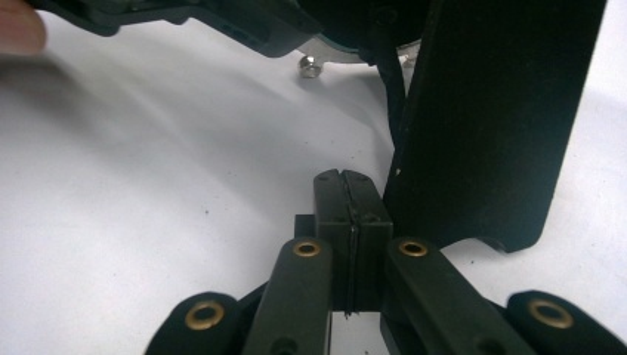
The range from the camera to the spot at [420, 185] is 101 millimetres.
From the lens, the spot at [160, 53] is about 167 millimetres away.
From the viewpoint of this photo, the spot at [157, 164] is 131 millimetres away.
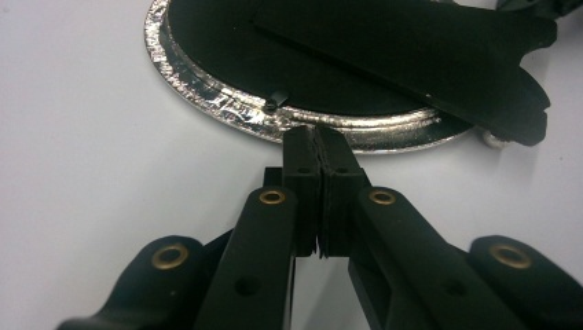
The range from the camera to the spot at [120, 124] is 132 millimetres.
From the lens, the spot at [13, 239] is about 110 millimetres away.
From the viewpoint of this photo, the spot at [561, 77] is 139 millimetres away.
